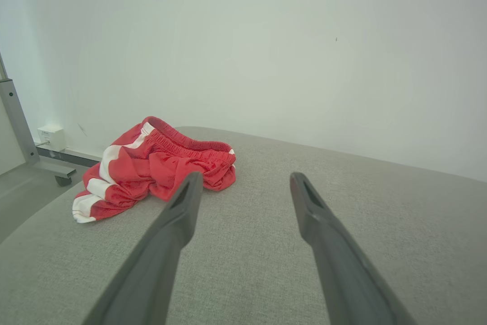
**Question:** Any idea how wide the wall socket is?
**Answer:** ~3.6 inches

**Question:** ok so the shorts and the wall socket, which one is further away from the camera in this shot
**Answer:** The wall socket

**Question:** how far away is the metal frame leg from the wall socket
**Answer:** ~6.9 inches

